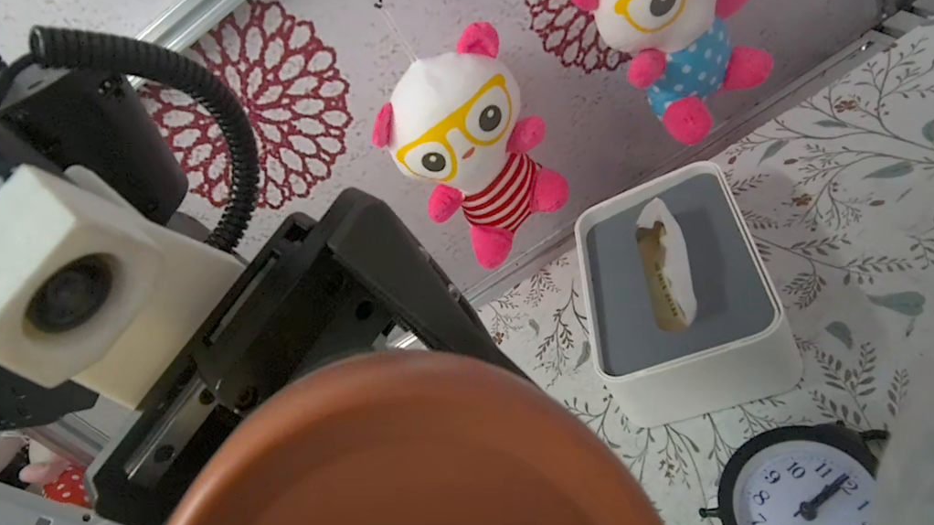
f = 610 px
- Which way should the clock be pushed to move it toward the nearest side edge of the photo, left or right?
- Right
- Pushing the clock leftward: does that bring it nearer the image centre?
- Yes
